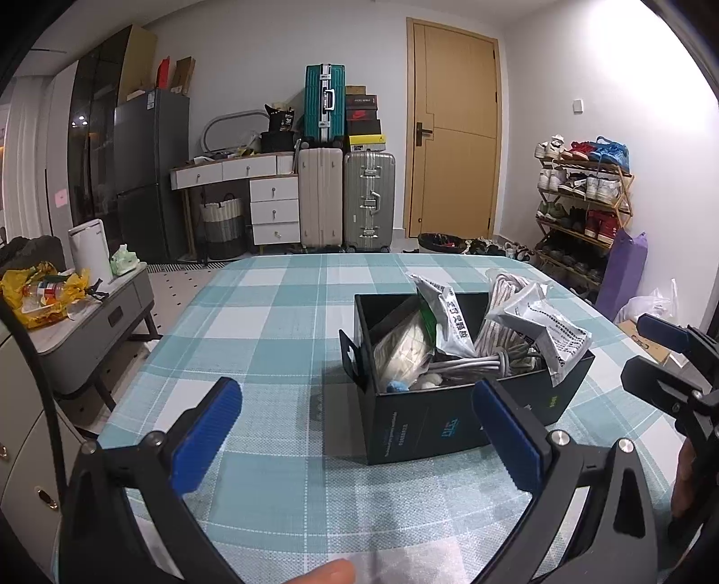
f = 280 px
Query: Depth check: is the spot at pixel (x=375, y=194) in front of the spot at pixel (x=413, y=203) from the camera's point of view?
Result: yes
Query: How far is the spot at pixel (x=532, y=170) from me, looking through this camera (meters)?
Result: 1.79 m
Query: How far from the camera would you say the spot at pixel (x=499, y=210) is (meters)?
Result: 2.35 m
Query: What's farther from the viewpoint: the spot at pixel (x=583, y=307) or the spot at pixel (x=192, y=129)?
Result: the spot at pixel (x=192, y=129)
Query: Under 0.11 m from the camera, the spot at pixel (x=460, y=454)?
Result: no
Query: Quick check: how far is the spot at pixel (x=192, y=129) from the spot at pixel (x=460, y=454) (meters)?
Result: 2.69 m
